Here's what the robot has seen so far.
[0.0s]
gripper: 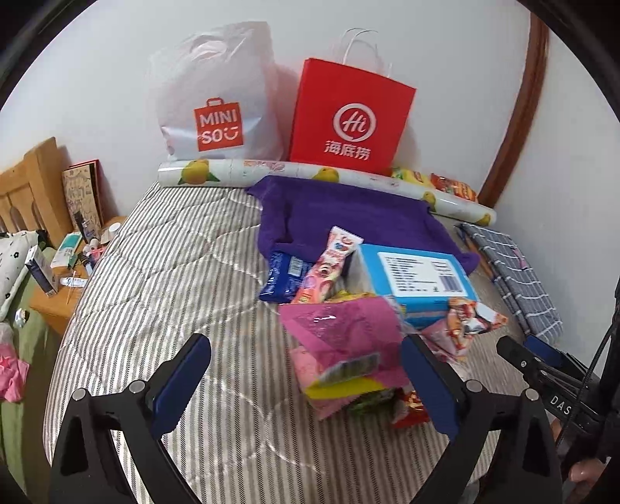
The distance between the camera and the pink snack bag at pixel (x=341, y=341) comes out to 14 cm.
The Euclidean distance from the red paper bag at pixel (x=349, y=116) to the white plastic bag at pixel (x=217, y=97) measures 25 cm.
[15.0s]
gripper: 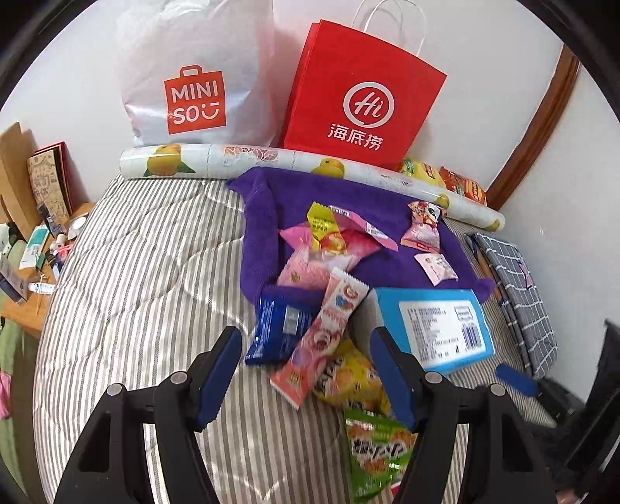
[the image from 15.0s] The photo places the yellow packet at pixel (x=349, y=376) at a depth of 17 cm.
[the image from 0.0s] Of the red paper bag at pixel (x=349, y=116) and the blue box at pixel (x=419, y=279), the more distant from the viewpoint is the red paper bag.
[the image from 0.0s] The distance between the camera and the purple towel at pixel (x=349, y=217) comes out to 42 cm.
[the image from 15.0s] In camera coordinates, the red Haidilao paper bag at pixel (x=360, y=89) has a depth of 28 cm.
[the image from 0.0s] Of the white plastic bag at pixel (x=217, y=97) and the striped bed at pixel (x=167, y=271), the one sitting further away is the white plastic bag.
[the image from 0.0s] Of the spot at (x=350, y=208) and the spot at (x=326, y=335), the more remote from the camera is the spot at (x=350, y=208).
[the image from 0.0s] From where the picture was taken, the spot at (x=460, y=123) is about 49 cm away.
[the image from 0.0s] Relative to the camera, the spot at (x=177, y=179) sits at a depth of 38 cm.
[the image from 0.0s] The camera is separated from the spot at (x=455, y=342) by 21 cm.
